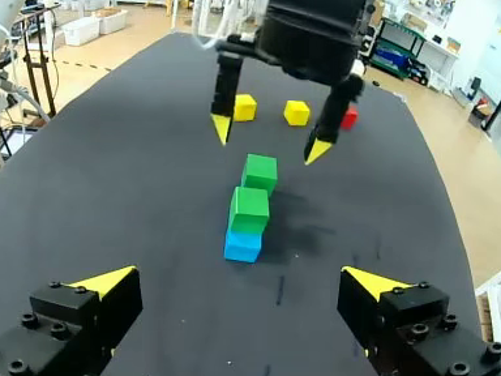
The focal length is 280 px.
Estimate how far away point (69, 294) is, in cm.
6.5
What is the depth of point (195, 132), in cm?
38.5
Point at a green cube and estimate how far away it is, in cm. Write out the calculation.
Position in the image: (248, 206)
Edges: (247, 232), (252, 188)
Apparent span = sqrt((252 - 247)^2 + (232 - 188)^2) = 44 px
Actual span ≈ 3.9 cm
Distance = focal length * actual span / apparent span = 280 * 3.9 / 44 = 24.8 cm
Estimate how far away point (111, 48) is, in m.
2.250
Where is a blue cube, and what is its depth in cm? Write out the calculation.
Position in the image: (243, 248)
Edges: (225, 244), (259, 249)
Apparent span = sqrt((259 - 225)^2 + (249 - 244)^2) = 34 px
Actual span ≈ 3.2 cm
Distance = focal length * actual span / apparent span = 280 * 3.2 / 34 = 26.4 cm
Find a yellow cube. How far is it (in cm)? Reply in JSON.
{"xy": [298, 112], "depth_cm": 43.3}
